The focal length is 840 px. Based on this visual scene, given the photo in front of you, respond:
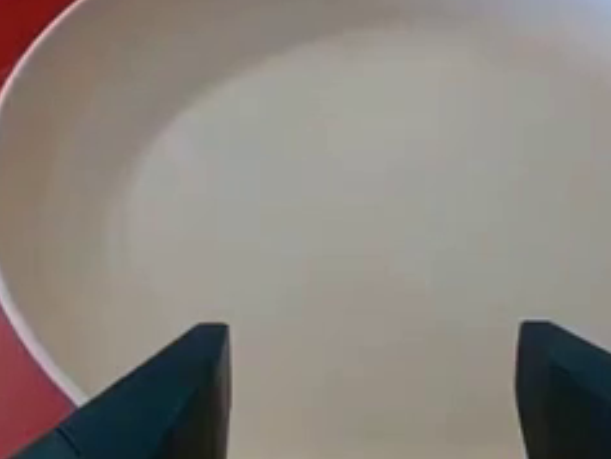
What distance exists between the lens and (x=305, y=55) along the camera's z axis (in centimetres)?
30.9

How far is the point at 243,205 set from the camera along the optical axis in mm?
260

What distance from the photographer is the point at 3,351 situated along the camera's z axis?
0.23 m

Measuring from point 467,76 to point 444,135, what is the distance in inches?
1.31

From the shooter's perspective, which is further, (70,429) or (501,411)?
(501,411)

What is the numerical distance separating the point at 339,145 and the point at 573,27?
0.10 m

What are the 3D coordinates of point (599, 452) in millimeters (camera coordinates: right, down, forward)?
(29, 22, 83)

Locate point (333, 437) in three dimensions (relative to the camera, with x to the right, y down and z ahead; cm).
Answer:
(0.7, 5.2, 21.0)

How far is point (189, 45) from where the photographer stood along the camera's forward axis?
0.30m

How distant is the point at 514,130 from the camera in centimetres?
28.4

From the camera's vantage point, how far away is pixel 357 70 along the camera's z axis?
304 millimetres

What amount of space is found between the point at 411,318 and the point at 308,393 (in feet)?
0.12

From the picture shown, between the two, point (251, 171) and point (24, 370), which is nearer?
point (24, 370)

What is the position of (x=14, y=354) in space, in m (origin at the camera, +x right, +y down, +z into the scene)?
(-0.080, 0.034, 0.230)

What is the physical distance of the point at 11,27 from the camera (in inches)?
12.33

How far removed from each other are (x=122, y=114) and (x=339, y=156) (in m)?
0.07

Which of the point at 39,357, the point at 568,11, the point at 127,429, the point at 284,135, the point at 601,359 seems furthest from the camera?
the point at 568,11

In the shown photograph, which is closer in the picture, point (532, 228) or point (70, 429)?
point (70, 429)

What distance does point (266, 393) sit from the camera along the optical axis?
8.51 inches

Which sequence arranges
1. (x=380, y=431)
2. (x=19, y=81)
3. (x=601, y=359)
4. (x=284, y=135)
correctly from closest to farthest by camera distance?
(x=601, y=359), (x=380, y=431), (x=19, y=81), (x=284, y=135)

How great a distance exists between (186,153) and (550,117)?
12.5 cm

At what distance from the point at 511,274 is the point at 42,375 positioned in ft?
0.44

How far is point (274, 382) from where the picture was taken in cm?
21.9
